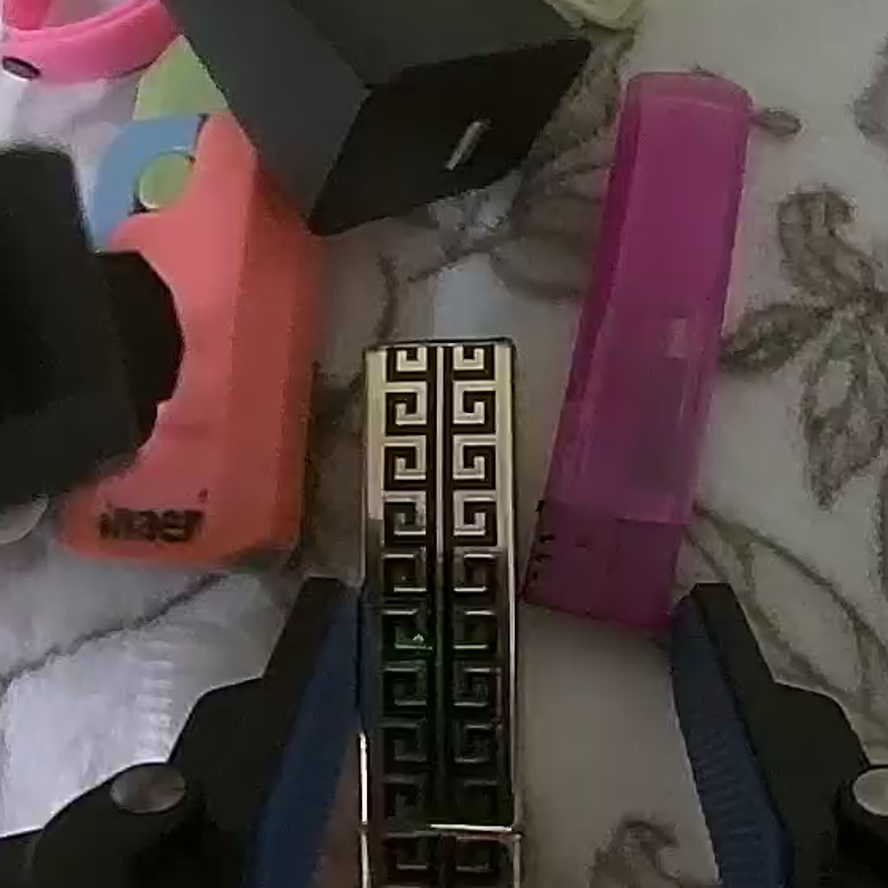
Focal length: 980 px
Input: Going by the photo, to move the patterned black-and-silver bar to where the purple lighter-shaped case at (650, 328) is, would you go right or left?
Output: right
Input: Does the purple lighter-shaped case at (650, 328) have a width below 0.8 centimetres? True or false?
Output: false
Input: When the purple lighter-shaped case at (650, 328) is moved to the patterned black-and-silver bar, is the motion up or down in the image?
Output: down
